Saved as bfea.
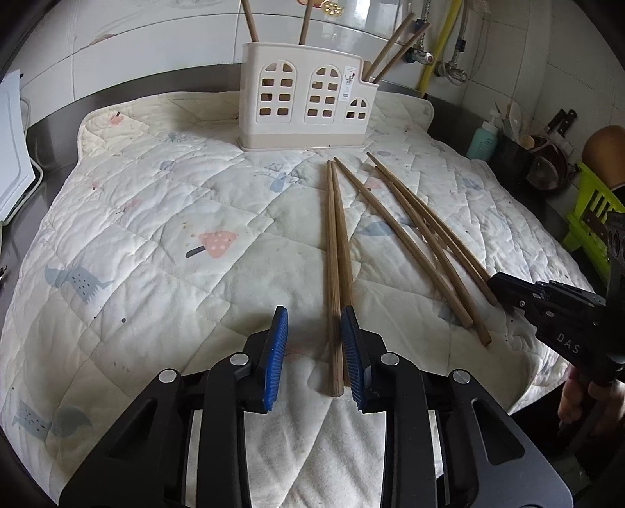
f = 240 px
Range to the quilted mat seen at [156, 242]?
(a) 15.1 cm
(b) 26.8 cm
(a)
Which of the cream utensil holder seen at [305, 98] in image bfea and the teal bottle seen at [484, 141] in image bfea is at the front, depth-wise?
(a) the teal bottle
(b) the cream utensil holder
(b)
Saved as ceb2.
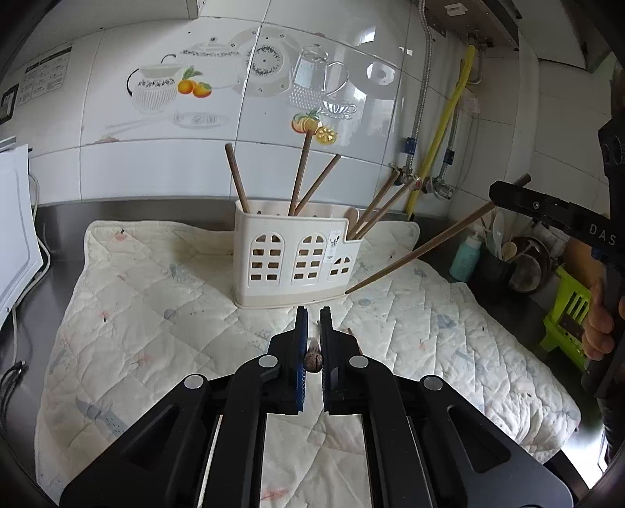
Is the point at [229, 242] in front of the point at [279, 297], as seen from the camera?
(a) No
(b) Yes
(a)
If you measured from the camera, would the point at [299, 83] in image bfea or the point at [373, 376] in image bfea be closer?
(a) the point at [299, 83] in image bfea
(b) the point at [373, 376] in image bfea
(b)
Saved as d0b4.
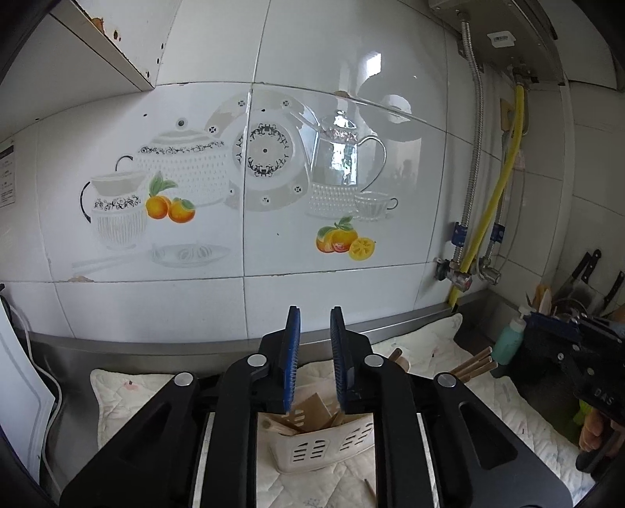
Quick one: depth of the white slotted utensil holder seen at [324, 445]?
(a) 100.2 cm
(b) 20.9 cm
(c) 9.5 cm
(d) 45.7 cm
(b)
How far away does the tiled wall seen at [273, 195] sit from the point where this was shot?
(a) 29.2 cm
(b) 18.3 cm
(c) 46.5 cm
(a)
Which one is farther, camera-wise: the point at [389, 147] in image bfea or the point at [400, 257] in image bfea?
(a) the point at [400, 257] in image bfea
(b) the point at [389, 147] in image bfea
(b)
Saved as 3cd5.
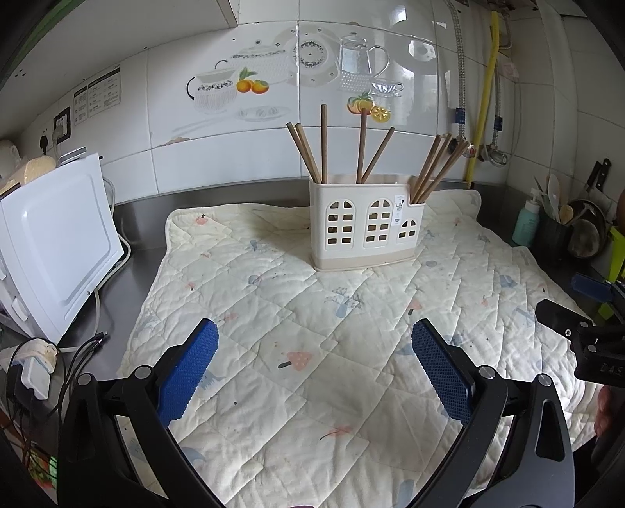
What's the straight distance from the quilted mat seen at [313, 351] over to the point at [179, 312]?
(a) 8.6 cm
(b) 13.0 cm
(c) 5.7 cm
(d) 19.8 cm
(d)
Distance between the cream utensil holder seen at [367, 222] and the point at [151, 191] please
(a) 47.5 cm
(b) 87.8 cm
(a)
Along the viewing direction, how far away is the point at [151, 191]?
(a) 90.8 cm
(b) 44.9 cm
(b)
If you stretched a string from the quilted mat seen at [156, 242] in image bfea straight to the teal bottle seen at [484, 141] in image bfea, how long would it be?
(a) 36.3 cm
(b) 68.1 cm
(b)
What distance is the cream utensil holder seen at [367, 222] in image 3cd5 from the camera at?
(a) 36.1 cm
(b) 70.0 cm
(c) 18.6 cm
(a)
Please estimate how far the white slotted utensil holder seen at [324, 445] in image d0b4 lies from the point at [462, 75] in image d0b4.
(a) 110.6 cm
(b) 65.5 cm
(b)
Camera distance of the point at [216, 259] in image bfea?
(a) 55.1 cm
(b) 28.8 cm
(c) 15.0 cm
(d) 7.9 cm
(c)
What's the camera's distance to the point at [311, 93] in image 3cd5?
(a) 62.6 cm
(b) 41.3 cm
(b)
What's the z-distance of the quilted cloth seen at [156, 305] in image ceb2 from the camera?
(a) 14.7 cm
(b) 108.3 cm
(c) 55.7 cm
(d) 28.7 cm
(d)
